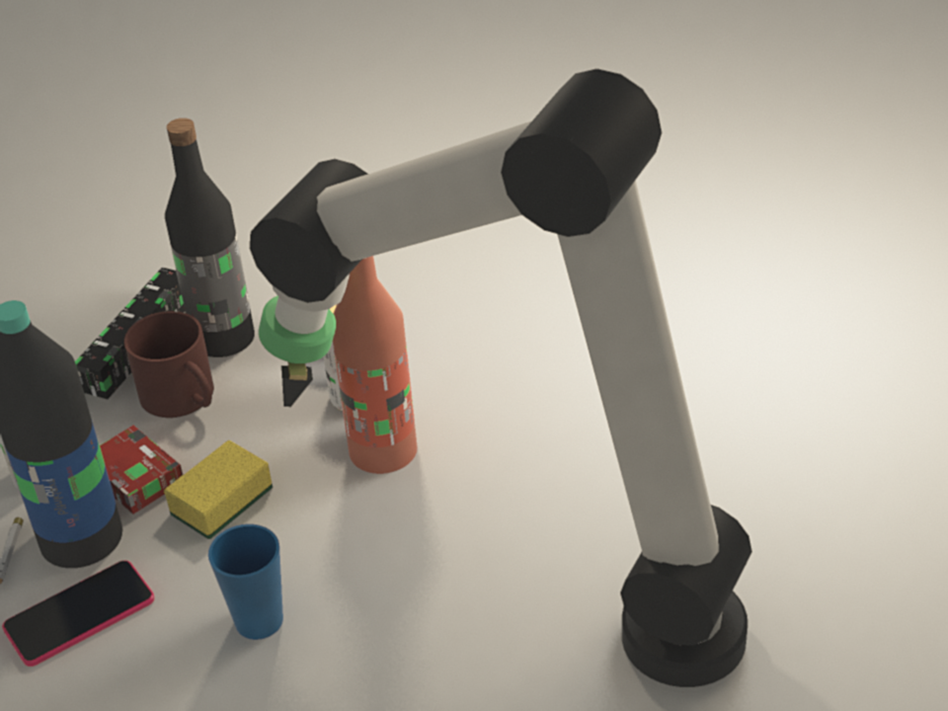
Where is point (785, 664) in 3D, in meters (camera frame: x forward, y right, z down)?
(1.536, 0.296, 0.293)

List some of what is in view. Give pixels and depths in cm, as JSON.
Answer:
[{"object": "phone", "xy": [77, 612], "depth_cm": 162.1}, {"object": "bottle", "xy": [206, 249], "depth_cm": 181.5}]

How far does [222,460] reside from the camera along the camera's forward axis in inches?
68.14

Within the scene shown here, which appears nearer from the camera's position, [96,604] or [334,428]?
[96,604]

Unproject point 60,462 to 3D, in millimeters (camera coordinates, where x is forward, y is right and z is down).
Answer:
(1582, -405, 105)

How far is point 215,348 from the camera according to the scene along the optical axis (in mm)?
1910

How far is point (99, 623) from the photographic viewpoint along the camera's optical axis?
5.278 ft

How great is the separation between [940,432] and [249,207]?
36.91 inches

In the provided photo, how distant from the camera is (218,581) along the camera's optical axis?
60.64 inches

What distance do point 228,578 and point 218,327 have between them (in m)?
0.446

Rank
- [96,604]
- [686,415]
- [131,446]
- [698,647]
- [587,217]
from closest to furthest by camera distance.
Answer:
[587,217]
[686,415]
[698,647]
[96,604]
[131,446]

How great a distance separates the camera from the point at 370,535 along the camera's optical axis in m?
1.689

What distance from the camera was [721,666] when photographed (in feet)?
4.946

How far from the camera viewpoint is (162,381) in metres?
1.807

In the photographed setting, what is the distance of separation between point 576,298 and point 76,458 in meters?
0.569

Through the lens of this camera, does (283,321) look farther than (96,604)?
No

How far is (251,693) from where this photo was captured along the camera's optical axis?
1544 mm

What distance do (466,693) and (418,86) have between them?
1092 millimetres
